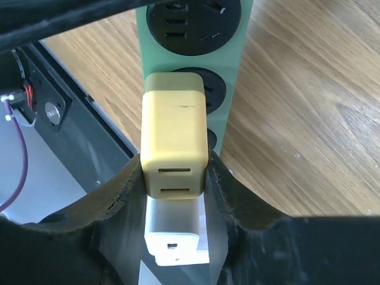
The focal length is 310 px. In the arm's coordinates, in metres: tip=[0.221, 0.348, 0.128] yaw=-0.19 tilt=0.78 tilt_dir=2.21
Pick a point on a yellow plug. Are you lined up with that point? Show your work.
Yellow plug: at (174, 135)
Where the gripper would land if lowered vertically: (215, 132)
Offset right in the image: about 0.014 m (measured in the arm's xy plane; from this camera angle, the point appears left of the landing spot)
Offset up in the image: about 0.023 m
Image right, in the arm's axes = (cos(yaw), sin(yaw)) = (cos(-0.19), sin(-0.19)) = (0.982, -0.189)
Image up, in the arm's axes = (-sin(yaw), cos(yaw)) = (0.189, 0.982)
Move = offset right * image right + offset up * image up = 0.014 * (0.982, -0.189) + 0.023 * (0.189, 0.982) = (0.018, 0.020) m
Target = tip + move = (0.221, 0.348) + (0.018, 0.020) = (0.239, 0.368) m
Length of the move = sqrt(0.018^2 + 0.020^2) = 0.027 m
Lined up (within 0.02 m)? 0.027 >= 0.02, so no
